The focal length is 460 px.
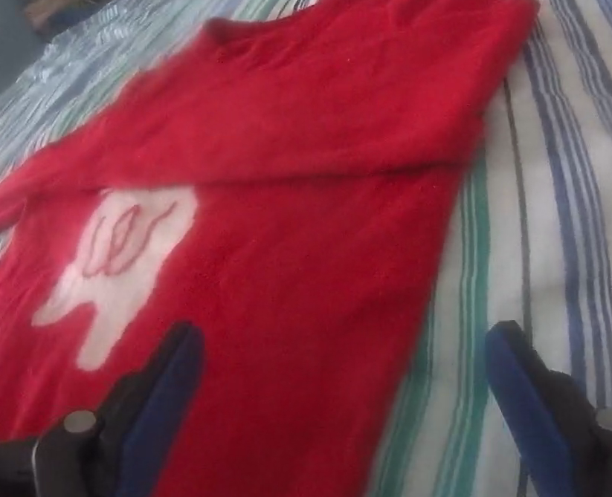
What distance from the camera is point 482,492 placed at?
9.9 centimetres

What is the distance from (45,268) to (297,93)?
0.206 m

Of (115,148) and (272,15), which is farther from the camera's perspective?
(272,15)

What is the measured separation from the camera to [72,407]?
0.573 feet

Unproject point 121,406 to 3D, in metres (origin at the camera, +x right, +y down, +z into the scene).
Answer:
(-0.036, 0.031, 0.081)

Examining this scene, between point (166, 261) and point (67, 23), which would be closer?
point (166, 261)

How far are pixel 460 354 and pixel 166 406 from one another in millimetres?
84

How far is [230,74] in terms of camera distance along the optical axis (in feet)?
1.081

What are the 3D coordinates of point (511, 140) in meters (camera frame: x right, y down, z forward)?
(0.085, -0.044, 0.172)

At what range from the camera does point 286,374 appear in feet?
0.474

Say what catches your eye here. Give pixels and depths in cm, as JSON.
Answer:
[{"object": "sweater", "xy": [262, 180], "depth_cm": 22.2}]

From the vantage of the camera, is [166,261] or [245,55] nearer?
[166,261]

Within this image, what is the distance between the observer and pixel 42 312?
9.64 inches

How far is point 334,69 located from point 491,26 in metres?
0.097

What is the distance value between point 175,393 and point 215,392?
2.19 inches

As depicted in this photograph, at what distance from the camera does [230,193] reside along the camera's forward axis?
0.750 feet

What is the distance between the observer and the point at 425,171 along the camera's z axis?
17.5 centimetres

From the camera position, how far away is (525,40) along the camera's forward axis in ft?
0.688
